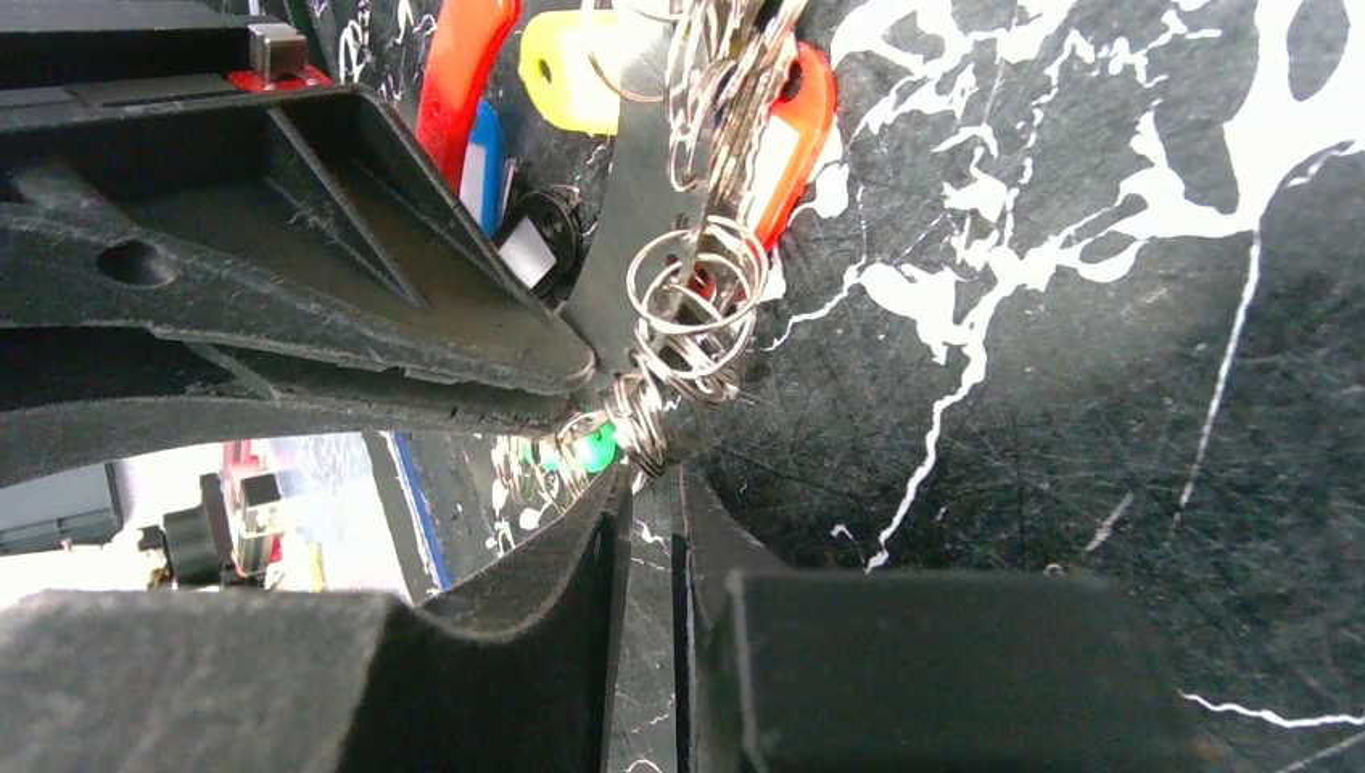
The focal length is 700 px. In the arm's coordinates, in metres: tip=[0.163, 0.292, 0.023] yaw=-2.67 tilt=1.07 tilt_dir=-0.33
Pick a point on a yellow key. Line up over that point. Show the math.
Yellow key: at (575, 100)
Where the gripper would land: (685, 466)
Error right in the image ≈ -0.010 m
Error up in the image ≈ 0.076 m
Image right, in the arm's axes = (cos(yaw), sin(yaw)) = (cos(-2.67), sin(-2.67)) = (-0.891, -0.454)
Image up, in the arm's axes = (-sin(yaw), cos(yaw)) = (0.454, -0.891)
Move = error right × image right + error up × image up = -0.010 × (-0.891, -0.454) + 0.076 × (0.454, -0.891) = (0.043, -0.063) m
Target = tip + move = (0.163, 0.292) + (0.043, -0.063) = (0.206, 0.229) m
Length of the move = √(0.043² + (-0.063)²) = 0.076 m
Lined up to begin with (within 0.02 m)? 0.076 ≥ 0.02, so no
